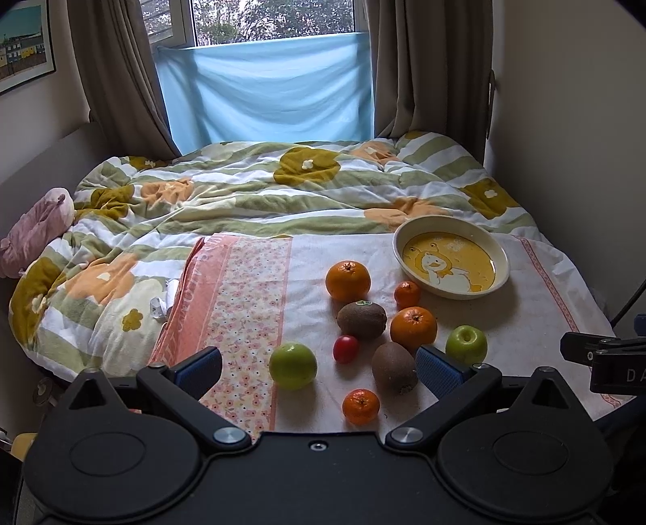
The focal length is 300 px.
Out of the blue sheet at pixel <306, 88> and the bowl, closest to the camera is the bowl.
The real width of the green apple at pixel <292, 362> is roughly 53 millimeters.
